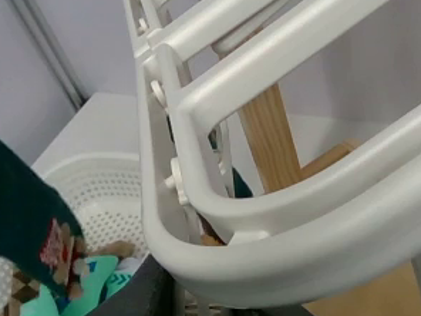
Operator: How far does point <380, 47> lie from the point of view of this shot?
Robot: Depth: 700 millimeters.
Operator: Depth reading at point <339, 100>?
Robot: The camera is 798 millimeters from point <339, 100>.
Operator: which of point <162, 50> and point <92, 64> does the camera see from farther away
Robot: Point <92, 64> is further away.
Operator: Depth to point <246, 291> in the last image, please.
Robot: Estimated at 96 millimeters.
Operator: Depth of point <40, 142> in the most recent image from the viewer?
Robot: Close to 1066 millimeters.
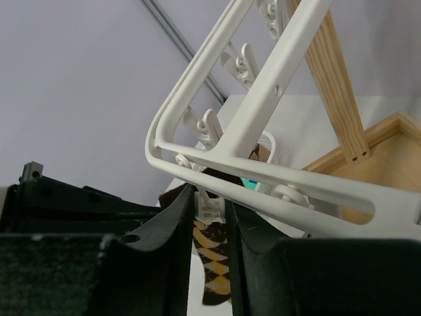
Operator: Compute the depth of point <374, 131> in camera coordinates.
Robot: 527 millimeters.
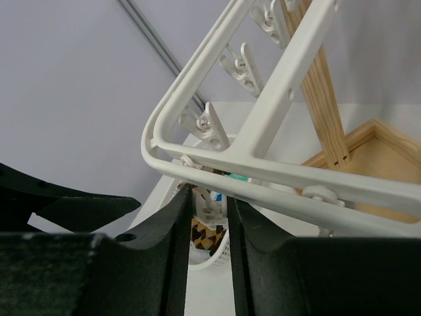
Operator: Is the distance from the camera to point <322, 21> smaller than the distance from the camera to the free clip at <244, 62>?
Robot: yes
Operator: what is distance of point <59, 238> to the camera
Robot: 35 millimeters or so.
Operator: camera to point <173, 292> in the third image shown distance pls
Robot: Close to 80 millimeters.
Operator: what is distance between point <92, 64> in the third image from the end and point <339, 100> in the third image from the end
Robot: That's roughly 469 millimeters.
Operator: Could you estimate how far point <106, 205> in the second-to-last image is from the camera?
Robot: About 201 millimeters.
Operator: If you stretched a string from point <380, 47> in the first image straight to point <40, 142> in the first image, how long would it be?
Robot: Straight line: 658 millimeters.
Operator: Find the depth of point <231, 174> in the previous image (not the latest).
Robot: Maybe 130 millimeters.
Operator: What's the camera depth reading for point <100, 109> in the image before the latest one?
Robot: 755 millimeters or so.
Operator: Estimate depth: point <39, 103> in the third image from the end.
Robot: Its depth is about 1050 millimeters.
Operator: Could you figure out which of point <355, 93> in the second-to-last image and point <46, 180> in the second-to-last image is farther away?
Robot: Point <355, 93> in the second-to-last image is farther.
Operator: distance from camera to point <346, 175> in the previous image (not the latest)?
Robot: Maybe 552 millimeters.
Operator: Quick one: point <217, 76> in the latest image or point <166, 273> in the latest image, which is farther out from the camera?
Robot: That would be point <217, 76> in the latest image.
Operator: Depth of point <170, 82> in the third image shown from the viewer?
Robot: Maybe 924 millimeters.
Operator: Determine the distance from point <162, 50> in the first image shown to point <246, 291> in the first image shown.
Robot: Roughly 150 millimeters in a straight line.
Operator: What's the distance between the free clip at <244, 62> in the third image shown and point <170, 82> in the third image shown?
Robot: It comes to 746 millimeters.
